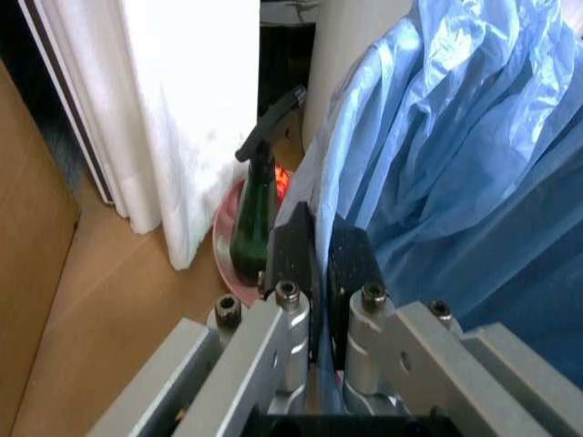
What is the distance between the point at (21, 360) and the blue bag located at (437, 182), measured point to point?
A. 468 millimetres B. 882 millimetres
A
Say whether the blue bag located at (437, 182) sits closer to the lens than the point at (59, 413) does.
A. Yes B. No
A
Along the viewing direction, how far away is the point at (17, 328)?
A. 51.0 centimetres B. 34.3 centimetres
B
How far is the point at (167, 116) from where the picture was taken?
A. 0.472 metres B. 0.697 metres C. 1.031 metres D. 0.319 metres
D
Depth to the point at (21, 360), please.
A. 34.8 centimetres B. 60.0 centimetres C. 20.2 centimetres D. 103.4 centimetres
A
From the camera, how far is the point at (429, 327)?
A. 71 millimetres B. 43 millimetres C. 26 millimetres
A
